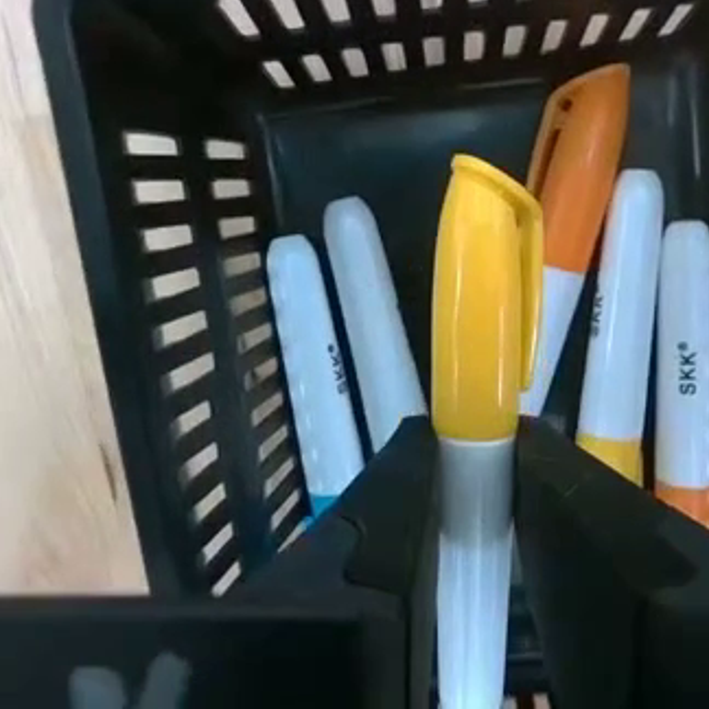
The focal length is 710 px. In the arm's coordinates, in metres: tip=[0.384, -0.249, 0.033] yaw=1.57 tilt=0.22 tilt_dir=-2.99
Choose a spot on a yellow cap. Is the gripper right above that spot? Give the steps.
Yellow cap: at (484, 296)
Where the gripper would land: (474, 438)
Error right in the picture ≈ 0.001 m
Error up in the picture ≈ 0.022 m
Picture right, in the arm's axes = (cos(yaw), sin(yaw)) = (cos(1.57), sin(1.57)) = (0.001, 1.000)
Picture up, in the arm's axes = (-sin(yaw), cos(yaw)) = (-1.000, 0.001)
Move = error right × picture right + error up × picture up = 0.001 × (0.001, 1.000) + 0.022 × (-1.000, 0.001) = (-0.022, 0.001) m
Target = tip + move = (0.384, -0.249) + (-0.022, 0.001) = (0.362, -0.248) m
Length of the move = √((-0.022)² + 0.001²) = 0.022 m
Lined up (within 0.02 m)? 0.022 ≥ 0.02, so no
